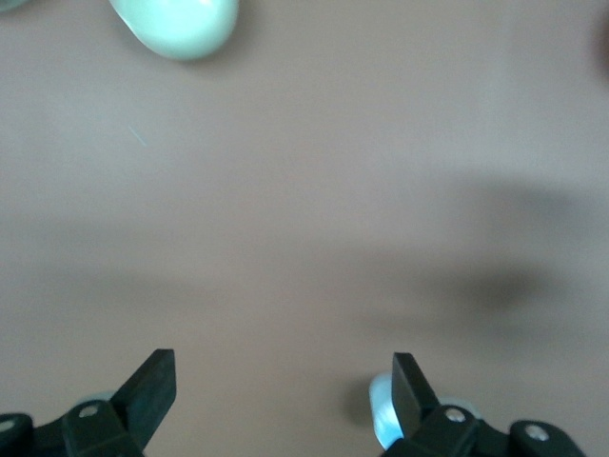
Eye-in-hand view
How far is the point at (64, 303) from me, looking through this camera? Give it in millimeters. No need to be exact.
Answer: 496
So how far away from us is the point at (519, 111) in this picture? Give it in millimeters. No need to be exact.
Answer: 487
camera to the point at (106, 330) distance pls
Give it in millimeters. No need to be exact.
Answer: 502
